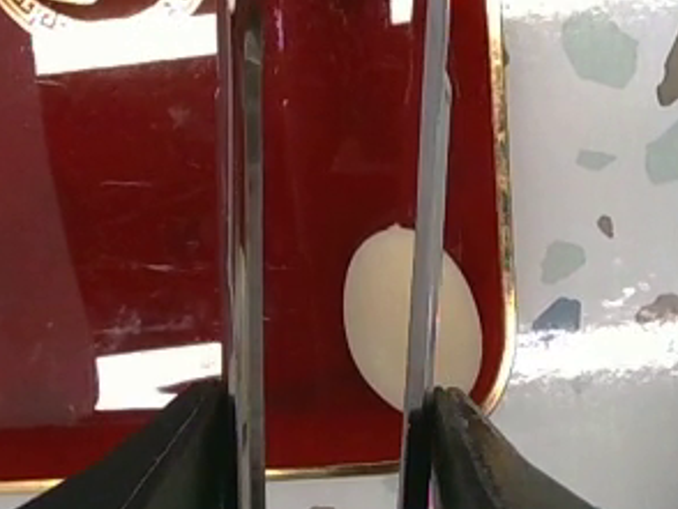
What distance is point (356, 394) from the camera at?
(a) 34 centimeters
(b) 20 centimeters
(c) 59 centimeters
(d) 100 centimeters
b
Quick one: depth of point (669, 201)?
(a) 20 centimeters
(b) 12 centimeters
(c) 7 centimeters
a
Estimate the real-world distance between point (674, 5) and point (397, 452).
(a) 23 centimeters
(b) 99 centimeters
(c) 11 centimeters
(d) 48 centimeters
c
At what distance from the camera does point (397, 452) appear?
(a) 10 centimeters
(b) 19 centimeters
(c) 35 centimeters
b
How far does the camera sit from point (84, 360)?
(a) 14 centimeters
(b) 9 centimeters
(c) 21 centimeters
c
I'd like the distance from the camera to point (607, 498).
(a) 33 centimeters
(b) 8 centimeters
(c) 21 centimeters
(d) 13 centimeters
c
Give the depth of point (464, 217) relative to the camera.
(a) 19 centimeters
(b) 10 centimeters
a
